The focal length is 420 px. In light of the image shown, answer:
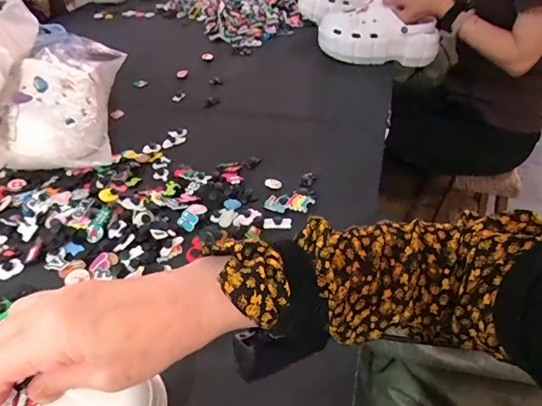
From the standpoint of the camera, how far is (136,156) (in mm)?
666

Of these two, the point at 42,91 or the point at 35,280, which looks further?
the point at 42,91

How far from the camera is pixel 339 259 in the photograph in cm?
28.2

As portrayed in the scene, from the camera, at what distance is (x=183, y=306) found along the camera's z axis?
0.801ft

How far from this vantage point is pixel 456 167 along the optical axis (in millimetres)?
1406

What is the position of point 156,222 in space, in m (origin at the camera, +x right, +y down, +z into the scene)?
(-0.138, 0.024, 0.518)

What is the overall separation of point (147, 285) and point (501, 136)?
1.15 meters

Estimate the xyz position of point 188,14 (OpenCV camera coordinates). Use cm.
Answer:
(-25.6, -59.2, 132.9)

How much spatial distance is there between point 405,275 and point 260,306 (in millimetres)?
106

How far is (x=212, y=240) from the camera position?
507 mm

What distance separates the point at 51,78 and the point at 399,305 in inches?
24.72

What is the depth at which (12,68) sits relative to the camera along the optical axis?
67.0 cm

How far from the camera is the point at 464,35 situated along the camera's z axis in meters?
0.91

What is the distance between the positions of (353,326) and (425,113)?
106.2 cm

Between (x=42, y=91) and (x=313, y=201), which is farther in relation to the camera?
(x=42, y=91)

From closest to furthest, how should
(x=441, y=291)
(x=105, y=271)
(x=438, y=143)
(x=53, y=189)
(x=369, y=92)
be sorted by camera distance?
1. (x=441, y=291)
2. (x=105, y=271)
3. (x=53, y=189)
4. (x=369, y=92)
5. (x=438, y=143)

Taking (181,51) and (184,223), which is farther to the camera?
(181,51)

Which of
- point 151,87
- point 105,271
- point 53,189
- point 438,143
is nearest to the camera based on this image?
point 105,271

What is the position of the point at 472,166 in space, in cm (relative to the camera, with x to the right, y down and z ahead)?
(68.4, -12.4, 136.4)

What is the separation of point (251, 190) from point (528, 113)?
82.9 centimetres

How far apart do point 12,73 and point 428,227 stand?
67.6 cm

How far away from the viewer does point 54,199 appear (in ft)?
1.92

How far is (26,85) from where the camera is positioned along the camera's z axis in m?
0.65
